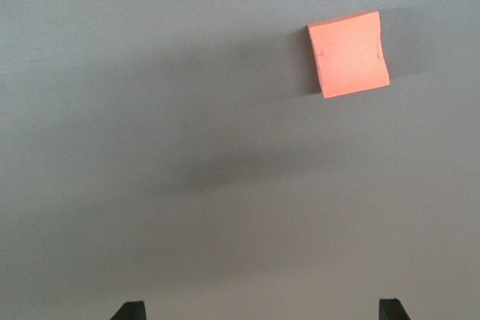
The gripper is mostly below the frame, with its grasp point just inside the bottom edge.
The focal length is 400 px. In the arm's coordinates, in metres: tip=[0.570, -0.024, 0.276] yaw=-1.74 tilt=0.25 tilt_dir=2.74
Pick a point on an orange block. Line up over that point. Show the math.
Orange block: at (346, 43)
Spot straight below the gripper: (291, 127)
Error right in the picture: about 0.052 m
Error up in the picture: about 0.088 m
Picture right, in the arm's axes = (cos(yaw), sin(yaw)) = (cos(-1.74), sin(-1.74)) = (-0.168, -0.986)
Picture up, in the arm's axes = (-sin(yaw), cos(yaw)) = (0.986, -0.168)
Move = error right * picture right + error up * picture up = 0.052 * (-0.168, -0.986) + 0.088 * (0.986, -0.168) = (0.078, -0.066) m
Goal = tip + move = (0.570, -0.024) + (0.078, -0.066) = (0.648, -0.090) m
Distance to move = sqrt(0.078^2 + (-0.066)^2) = 0.102 m
Lined up to begin with (within 0.02 m)? 0.102 >= 0.02, so no
